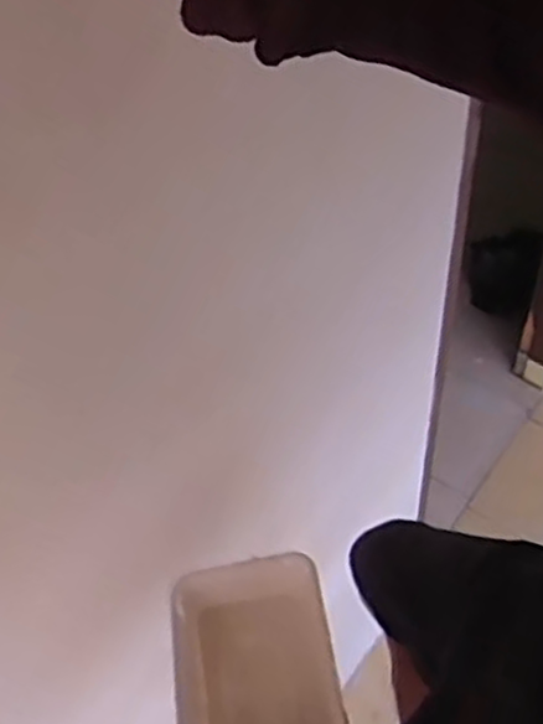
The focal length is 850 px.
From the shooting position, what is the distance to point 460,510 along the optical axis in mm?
2546

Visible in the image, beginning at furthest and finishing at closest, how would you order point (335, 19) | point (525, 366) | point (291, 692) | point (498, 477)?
point (525, 366), point (498, 477), point (291, 692), point (335, 19)

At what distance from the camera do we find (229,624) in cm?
68.2

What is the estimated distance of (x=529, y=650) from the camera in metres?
0.49

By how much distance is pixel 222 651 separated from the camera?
26.54 inches

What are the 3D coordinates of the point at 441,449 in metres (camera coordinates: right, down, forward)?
(0.525, 0.269, 2.621)

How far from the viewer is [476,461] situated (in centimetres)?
261.2

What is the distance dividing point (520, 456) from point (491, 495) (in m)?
0.15

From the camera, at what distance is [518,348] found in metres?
2.85

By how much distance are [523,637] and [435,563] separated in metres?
0.36

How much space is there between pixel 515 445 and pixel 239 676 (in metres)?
2.08

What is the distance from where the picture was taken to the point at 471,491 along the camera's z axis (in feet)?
8.44

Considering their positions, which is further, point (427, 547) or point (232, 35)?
point (427, 547)

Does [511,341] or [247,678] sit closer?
[247,678]

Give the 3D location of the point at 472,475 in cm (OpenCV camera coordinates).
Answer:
(61.4, 34.5, 258.9)

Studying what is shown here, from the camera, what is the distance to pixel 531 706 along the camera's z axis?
1.557 feet

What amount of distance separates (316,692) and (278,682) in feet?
0.10

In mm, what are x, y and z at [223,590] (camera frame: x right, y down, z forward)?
(-37, 181, 685)

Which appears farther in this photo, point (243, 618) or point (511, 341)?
point (511, 341)

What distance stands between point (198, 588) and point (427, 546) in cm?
28.7

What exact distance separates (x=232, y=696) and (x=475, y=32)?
51.5 cm

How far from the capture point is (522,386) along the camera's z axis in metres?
2.79

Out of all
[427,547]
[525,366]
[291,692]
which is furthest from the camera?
[525,366]
